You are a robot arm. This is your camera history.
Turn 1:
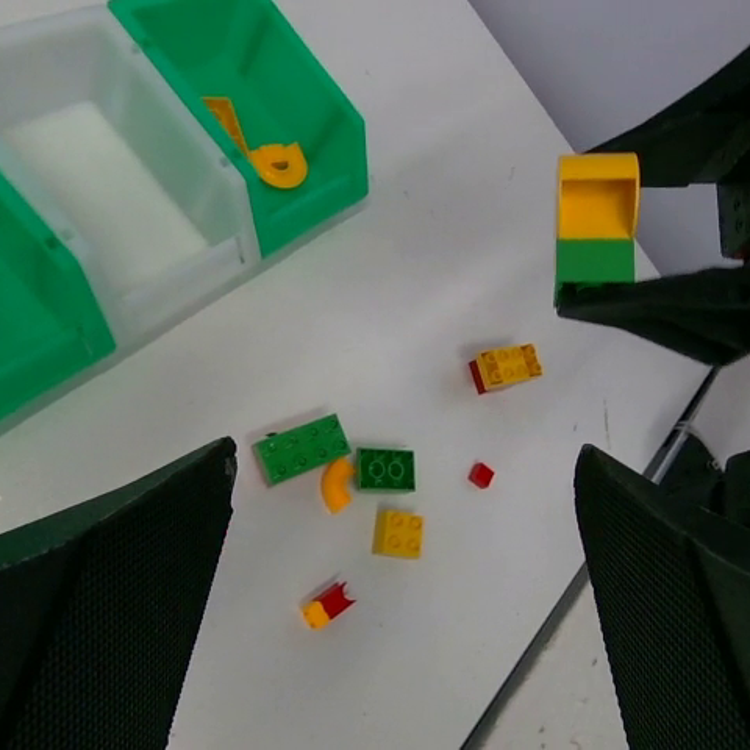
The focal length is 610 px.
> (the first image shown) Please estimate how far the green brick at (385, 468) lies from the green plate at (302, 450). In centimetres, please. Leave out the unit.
7.0
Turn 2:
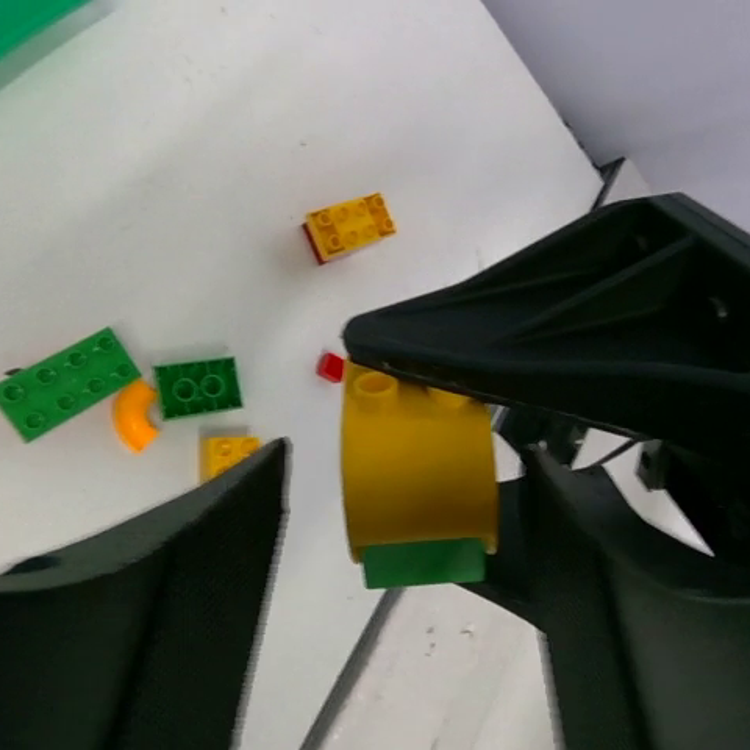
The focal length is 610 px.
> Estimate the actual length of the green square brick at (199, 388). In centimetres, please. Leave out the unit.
4.5
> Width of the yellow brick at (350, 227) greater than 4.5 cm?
nope
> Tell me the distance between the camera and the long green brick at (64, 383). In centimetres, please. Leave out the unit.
30.5
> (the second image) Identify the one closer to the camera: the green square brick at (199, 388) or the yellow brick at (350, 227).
green square brick
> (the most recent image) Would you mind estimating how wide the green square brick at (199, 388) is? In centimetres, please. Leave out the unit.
3.1
